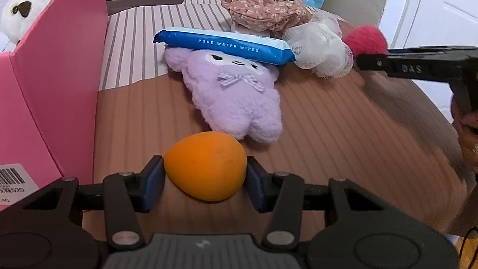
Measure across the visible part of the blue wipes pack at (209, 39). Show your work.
Physical span: about 11.5 cm
Opposite edges: (160, 31), (293, 54)
Span in pixels = sqrt((293 - 160)^2 + (54 - 31)^2) = 135 px
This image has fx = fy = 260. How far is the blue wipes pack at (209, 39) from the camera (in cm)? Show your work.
Depth = focal length * physical span / span in pixels = 260 * 11.5 / 135 = 22.1 cm
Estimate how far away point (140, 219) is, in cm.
13.9
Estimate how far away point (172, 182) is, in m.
0.160
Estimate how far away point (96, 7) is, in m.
0.233
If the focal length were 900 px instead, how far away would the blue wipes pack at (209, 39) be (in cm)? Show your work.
Depth = focal length * physical span / span in pixels = 900 * 11.5 / 135 = 76.7 cm
